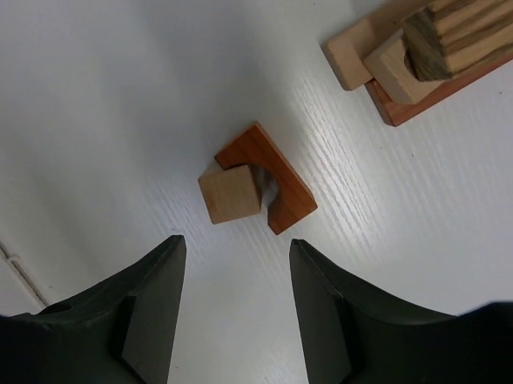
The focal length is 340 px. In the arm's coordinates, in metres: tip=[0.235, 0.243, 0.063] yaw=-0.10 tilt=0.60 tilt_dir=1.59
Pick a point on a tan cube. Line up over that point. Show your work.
Tan cube: pixel (231, 192)
Where the gripper would land: (242, 213)
Offset right in the picture ≈ -0.006 m
Offset up in the picture ≈ 0.012 m
Picture right, in the arm's axes = (cos(yaw), sin(yaw)) = (cos(-0.10), sin(-0.10)) = (0.995, -0.100)
Picture up, in the arm's axes = (-sin(yaw), cos(yaw)) = (0.100, 0.995)
Move = offset right × picture right + offset up × picture up = -0.006 × (0.995, -0.100) + 0.012 × (0.100, 0.995) = (-0.005, 0.013) m
Target = tip + move = (0.235, 0.243) + (-0.005, 0.013) = (0.230, 0.256) m
Length of the move = √((-0.005)² + 0.013²) = 0.014 m
Lined up already (within 0.02 m)? 0.014 < 0.02, so yes
